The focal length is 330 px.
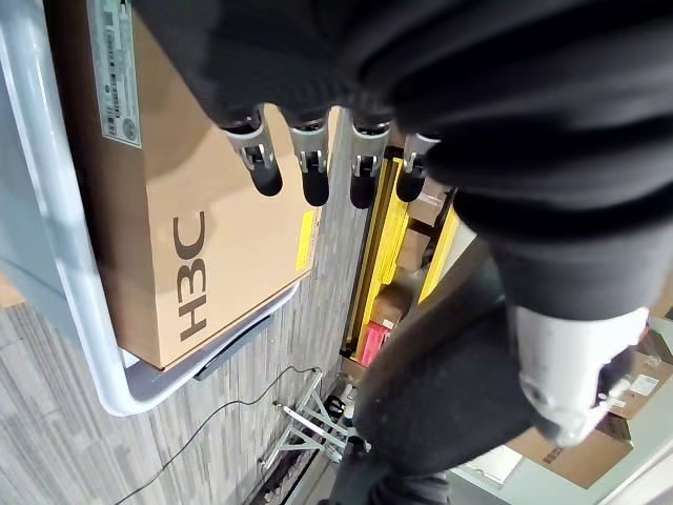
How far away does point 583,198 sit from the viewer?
7.3 centimetres

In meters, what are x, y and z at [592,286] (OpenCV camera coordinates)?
(0.067, 0.004, 0.090)

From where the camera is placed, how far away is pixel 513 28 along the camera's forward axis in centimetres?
6.3

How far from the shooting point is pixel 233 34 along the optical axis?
7.3 cm

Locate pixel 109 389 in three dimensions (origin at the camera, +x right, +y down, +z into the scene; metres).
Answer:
(-0.244, 0.123, 0.344)

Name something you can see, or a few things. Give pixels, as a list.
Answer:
- cardboard carton [209,230]

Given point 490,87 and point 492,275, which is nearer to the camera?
point 490,87

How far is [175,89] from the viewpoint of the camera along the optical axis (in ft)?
0.805

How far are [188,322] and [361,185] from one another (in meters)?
0.272

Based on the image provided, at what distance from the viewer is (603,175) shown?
69mm

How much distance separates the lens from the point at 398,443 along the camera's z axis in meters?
0.209

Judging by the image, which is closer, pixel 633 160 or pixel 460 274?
pixel 633 160

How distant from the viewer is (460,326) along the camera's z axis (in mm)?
162

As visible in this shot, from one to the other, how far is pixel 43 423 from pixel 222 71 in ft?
3.416

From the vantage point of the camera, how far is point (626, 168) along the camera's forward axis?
0.222 feet

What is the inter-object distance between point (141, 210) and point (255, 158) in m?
0.178

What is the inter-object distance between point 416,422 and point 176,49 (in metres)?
0.200

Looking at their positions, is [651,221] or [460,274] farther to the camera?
[460,274]
